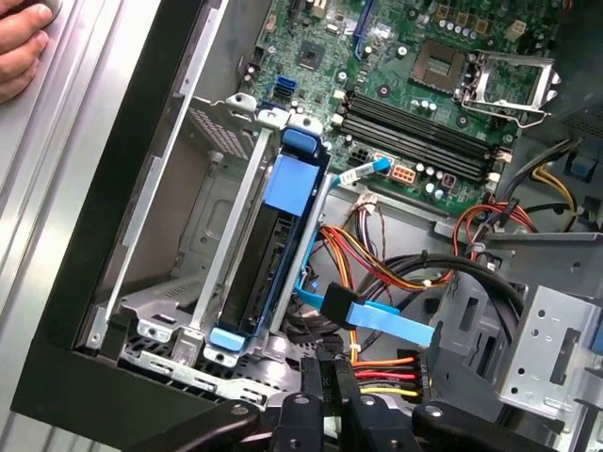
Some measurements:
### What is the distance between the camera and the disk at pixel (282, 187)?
0.185 m or so.

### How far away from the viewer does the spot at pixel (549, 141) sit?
It's 0.335 m away.

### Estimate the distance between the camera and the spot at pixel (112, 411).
About 0.167 m from the camera.

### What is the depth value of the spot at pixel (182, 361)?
The camera is 0.185 m from the spot at pixel (182, 361).

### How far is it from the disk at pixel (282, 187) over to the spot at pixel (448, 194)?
It comes to 0.200 m.

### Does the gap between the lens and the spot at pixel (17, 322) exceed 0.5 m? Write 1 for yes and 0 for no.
0

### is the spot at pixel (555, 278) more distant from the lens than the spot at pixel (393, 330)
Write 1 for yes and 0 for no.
1

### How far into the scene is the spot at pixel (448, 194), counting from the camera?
Looks like 0.328 m.

